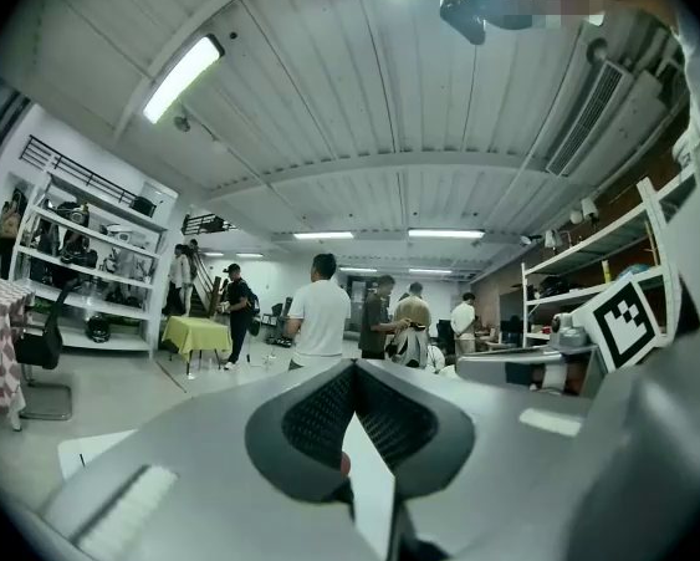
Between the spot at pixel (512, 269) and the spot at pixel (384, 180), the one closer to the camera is the spot at pixel (384, 180).
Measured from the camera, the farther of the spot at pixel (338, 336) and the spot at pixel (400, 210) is the spot at pixel (400, 210).
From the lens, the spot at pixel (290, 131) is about 1.69 m away.
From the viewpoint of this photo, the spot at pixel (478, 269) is 4.46 m away.
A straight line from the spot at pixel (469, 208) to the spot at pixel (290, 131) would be 2.83 m long.
